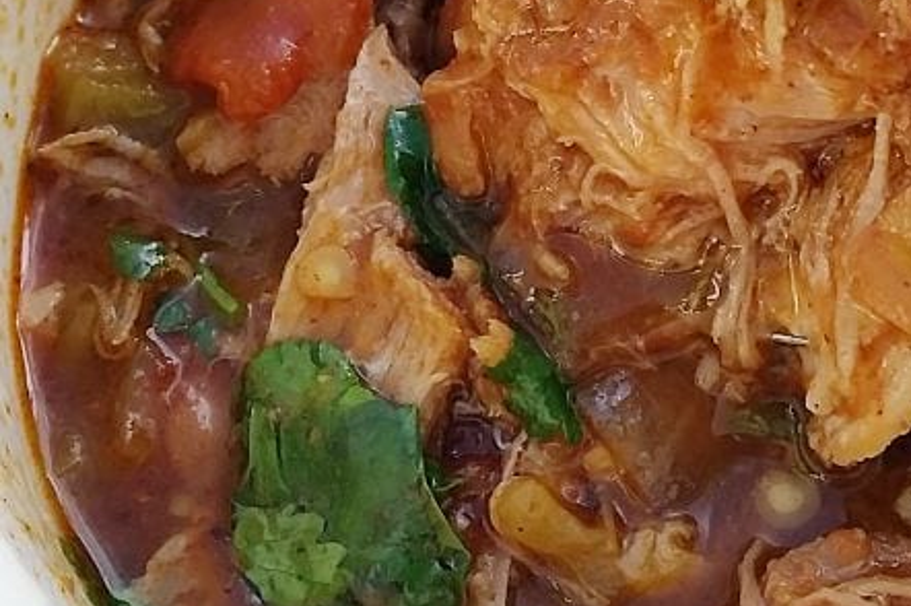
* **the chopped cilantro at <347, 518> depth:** 300 mm
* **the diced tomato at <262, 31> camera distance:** 322 mm
